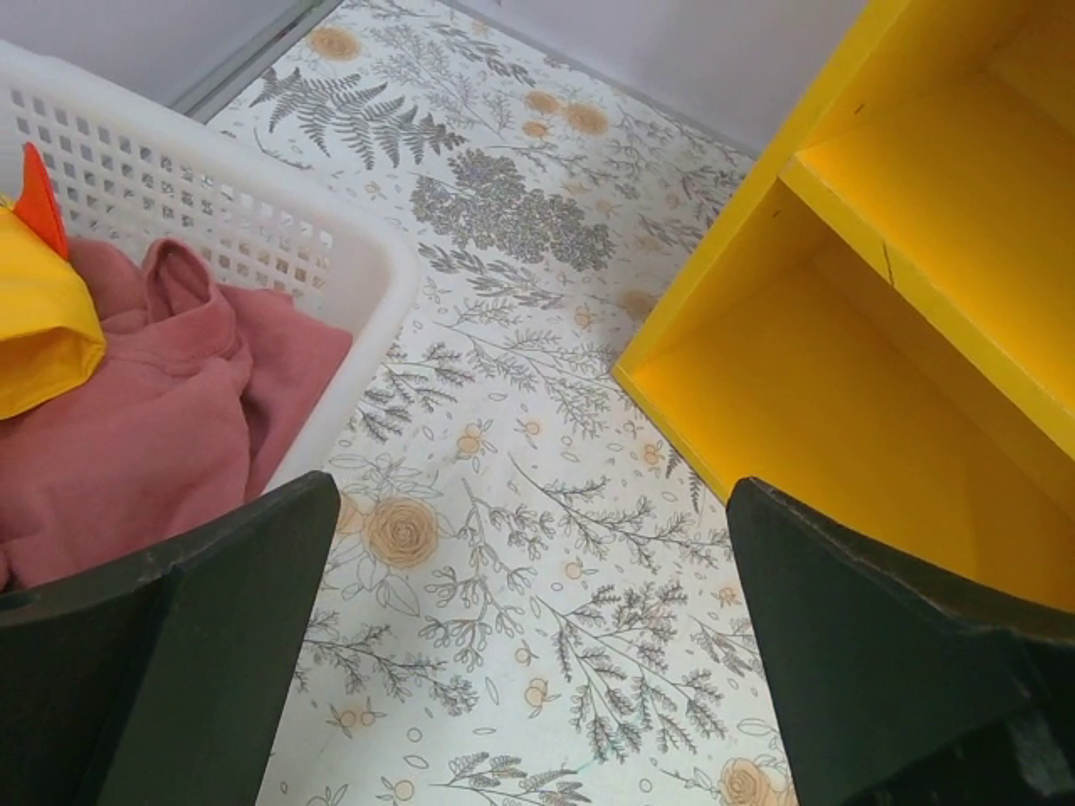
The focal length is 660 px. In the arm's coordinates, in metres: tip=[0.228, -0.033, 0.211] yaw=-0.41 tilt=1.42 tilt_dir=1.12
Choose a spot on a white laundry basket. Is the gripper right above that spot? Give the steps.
White laundry basket: at (143, 175)
Spot straight below the gripper: (411, 658)
Error right in the picture ≈ -0.160 m
Error up in the picture ≈ 0.198 m
Picture right, in the arm's axes = (cos(yaw), sin(yaw)) = (cos(-0.41), sin(-0.41)) = (0.917, -0.399)
Picture up, in the arm's axes = (-sin(yaw), cos(yaw)) = (0.399, 0.917)
Move = error right × picture right + error up × picture up = -0.160 × (0.917, -0.399) + 0.198 × (0.399, 0.917) = (-0.068, 0.245) m
New position = tip + move = (0.228, -0.033) + (-0.068, 0.245) = (0.160, 0.212) m
Length of the move = √((-0.068)² + 0.245²) = 0.254 m
Lined up (within 0.02 m)? 0.254 ≥ 0.02, so no
